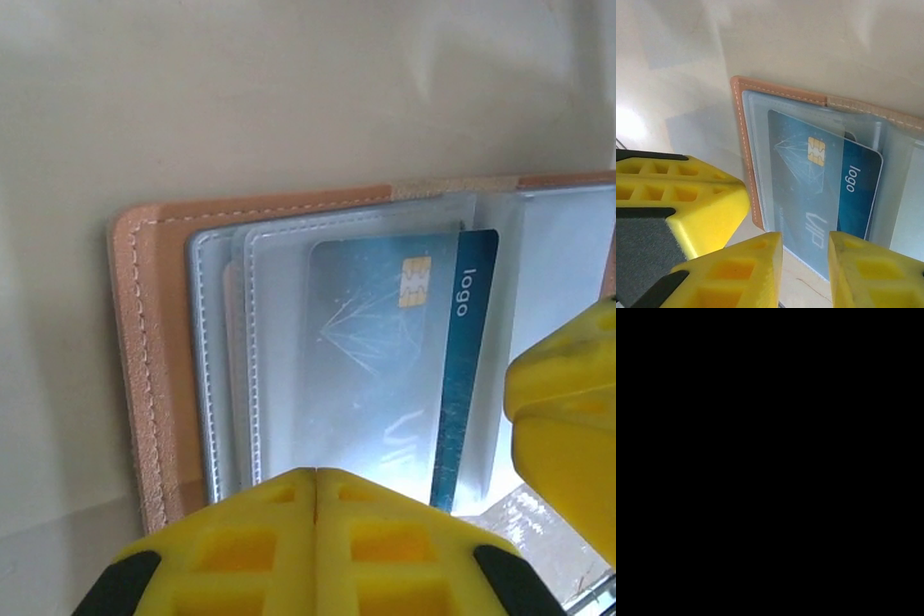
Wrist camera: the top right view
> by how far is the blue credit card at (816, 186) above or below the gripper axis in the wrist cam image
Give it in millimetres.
12 up
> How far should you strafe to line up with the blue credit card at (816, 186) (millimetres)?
5 to the right
